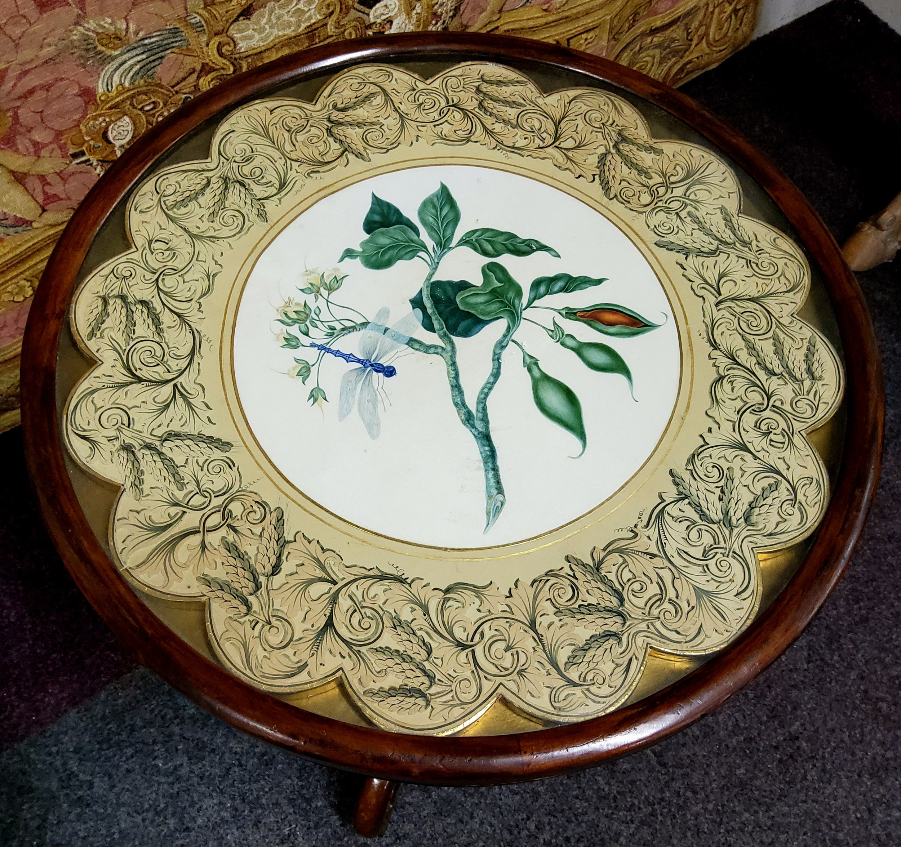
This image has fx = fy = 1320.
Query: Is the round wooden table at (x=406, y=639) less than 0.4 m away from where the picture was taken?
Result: Nope
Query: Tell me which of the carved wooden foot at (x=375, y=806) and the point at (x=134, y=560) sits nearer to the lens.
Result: point at (x=134, y=560)
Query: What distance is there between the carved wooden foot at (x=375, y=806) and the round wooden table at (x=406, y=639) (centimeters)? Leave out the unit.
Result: 30.1
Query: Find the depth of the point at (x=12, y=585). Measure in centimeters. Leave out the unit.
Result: 129.5
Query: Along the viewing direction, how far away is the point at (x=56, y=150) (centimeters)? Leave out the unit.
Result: 113.0
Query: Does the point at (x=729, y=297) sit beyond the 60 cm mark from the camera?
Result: Yep
